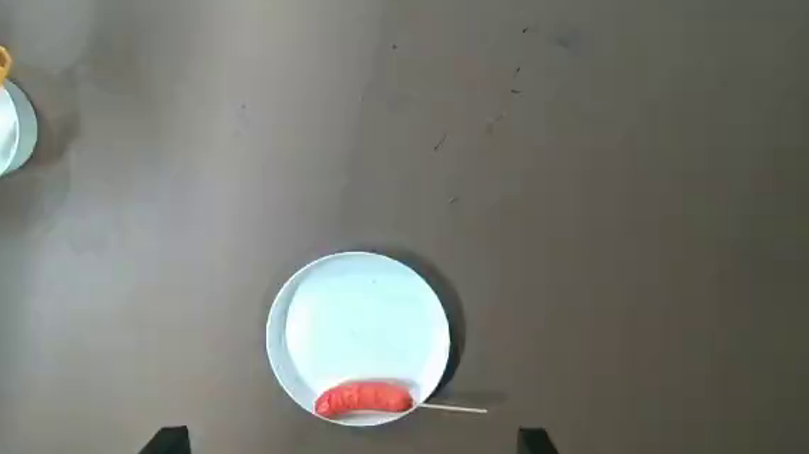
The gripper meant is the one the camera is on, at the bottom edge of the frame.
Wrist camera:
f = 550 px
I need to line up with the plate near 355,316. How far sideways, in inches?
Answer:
Maybe 1.0 in left.
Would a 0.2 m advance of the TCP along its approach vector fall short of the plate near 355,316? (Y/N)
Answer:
Y
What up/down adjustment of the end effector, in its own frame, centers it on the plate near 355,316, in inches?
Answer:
Shift 2.8 in down.
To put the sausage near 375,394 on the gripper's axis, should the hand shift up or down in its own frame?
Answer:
Go down.
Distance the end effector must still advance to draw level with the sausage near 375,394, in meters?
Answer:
About 0.382 m along the axis.
